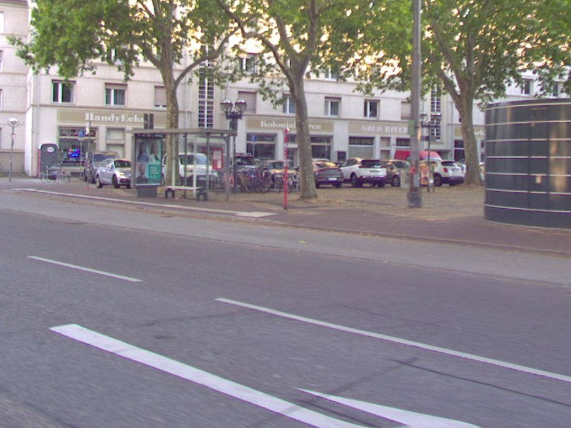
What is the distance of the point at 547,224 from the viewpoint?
13262 millimetres

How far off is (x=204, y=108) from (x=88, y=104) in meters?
8.55

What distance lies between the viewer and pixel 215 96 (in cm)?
4711

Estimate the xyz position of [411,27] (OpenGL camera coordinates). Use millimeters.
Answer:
(4642, 6639, -22437)

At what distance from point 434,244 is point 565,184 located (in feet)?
9.76

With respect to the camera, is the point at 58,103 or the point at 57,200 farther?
the point at 58,103

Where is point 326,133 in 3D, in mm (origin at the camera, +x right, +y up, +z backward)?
(3357, 6482, -51225)

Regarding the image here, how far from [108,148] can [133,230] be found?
3067 centimetres

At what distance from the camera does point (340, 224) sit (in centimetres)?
1580

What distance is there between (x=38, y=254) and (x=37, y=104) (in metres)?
34.9

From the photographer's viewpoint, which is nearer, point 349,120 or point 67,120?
point 67,120

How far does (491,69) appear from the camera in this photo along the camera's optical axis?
135 feet

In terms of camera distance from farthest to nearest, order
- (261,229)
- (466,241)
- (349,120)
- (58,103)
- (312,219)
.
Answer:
(349,120), (58,103), (312,219), (261,229), (466,241)

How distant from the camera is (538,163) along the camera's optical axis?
43.6 feet

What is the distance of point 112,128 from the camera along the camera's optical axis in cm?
4391

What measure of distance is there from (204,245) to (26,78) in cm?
4317

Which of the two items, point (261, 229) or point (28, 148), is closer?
point (261, 229)

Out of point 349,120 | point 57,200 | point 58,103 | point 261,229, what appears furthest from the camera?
point 349,120

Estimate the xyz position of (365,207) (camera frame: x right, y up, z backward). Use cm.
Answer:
(260, 24, -2048)

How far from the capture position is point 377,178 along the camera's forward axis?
33.7 m

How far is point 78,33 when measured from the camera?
2319 centimetres

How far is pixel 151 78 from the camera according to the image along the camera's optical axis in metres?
44.8

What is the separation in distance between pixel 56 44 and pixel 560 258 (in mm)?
22195
